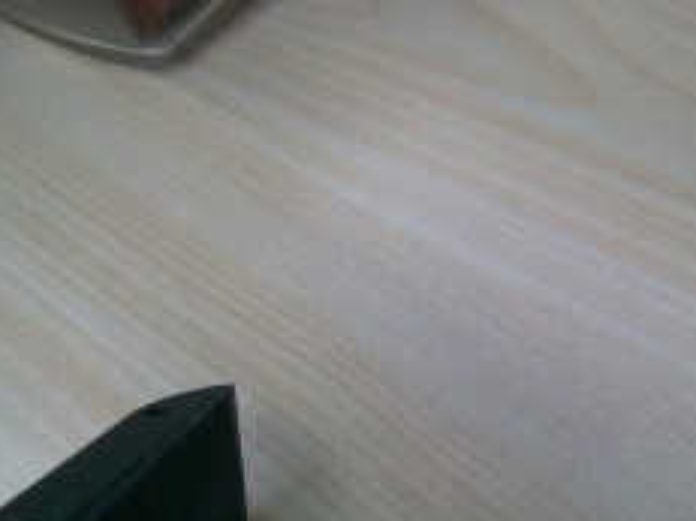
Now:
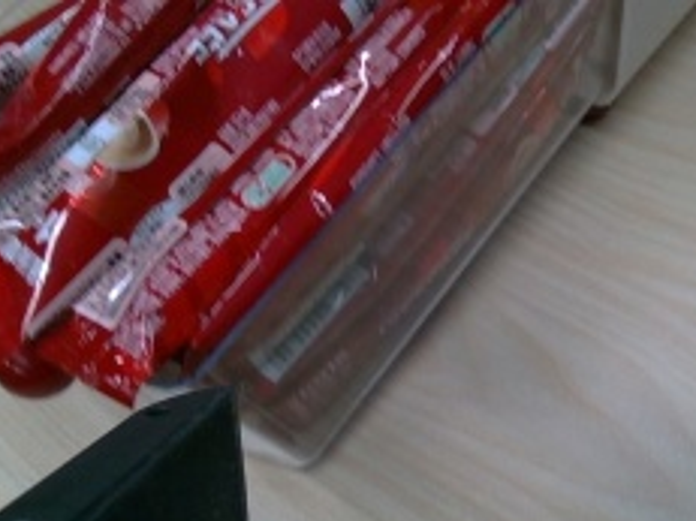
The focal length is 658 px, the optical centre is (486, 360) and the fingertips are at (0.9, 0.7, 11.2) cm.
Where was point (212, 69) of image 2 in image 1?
out of view
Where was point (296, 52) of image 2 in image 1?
out of view
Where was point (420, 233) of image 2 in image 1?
out of view
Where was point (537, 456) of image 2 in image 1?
[439, 63]
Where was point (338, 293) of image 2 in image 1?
out of view
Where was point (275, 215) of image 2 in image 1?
out of view
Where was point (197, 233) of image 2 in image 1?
out of view
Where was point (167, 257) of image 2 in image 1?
out of view
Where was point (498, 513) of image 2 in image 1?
[389, 111]
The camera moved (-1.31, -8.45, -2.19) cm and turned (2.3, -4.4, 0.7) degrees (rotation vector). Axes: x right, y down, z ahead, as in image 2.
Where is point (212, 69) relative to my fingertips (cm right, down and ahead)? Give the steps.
Same point in image 1: out of view, so can't triangulate
Depth by eye ≈ 14.2 cm
Right of the camera = (x - centre x) × depth / focal length = (212 - 486) × 14.2 / 658 = -5.9 cm
Down from the camera = (y - centre y) × depth / focal length = (69 - 360) × 14.2 / 658 = -6.3 cm
From the fingertips = (right, down, depth) - fingertips = (-5.9, -6.3, 14.2) - (0.9, 0.7, 11.2) = (-6.8, -7.0, 3.0) cm
Between the fingers? no
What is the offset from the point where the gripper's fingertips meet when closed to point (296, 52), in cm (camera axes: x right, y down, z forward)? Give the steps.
Same point in image 1: out of view, so can't triangulate
Depth by eye ≈ 14.7 cm
Right of the camera = (x - centre x) × depth / focal length = (296 - 486) × 14.7 / 658 = -4.2 cm
Down from the camera = (y - centre y) × depth / focal length = (52 - 360) × 14.7 / 658 = -6.9 cm
From the fingertips = (right, down, depth) - fingertips = (-4.2, -6.9, 14.7) - (0.9, 0.7, 11.2) = (-5.1, -7.6, 3.5) cm
Between the fingers? no
